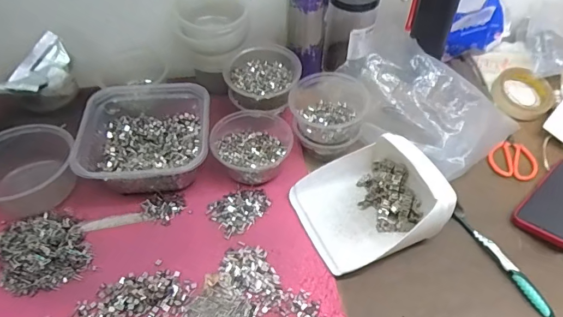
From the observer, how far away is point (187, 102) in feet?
2.08

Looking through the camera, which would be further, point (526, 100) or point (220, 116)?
point (526, 100)

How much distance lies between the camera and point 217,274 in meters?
0.51

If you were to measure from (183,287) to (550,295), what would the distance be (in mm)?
446

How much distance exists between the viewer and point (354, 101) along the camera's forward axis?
660mm

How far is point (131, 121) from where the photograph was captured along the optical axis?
2.083 ft

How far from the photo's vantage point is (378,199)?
0.58 meters

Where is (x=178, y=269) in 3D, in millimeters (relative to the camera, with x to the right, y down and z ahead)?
(-126, 136, 512)

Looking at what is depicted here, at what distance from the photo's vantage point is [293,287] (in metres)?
0.50

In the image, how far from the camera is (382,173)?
1.981 feet

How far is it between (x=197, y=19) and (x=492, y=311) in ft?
1.88

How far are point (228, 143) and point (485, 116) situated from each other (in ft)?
1.31

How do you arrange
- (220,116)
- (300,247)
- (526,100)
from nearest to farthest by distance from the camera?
(300,247)
(220,116)
(526,100)

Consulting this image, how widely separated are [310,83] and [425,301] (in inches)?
13.56

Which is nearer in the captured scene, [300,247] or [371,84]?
[300,247]

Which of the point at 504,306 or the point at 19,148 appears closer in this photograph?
the point at 504,306

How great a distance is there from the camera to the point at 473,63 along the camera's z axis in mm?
764

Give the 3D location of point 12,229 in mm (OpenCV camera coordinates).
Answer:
(-347, 93, 544)

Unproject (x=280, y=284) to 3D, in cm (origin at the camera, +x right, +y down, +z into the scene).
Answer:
(-0.1, 15.3, 50.0)

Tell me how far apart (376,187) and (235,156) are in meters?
0.21

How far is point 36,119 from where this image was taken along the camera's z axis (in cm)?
65.9

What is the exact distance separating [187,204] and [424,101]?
0.39 metres

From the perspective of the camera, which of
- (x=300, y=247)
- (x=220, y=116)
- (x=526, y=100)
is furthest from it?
(x=526, y=100)
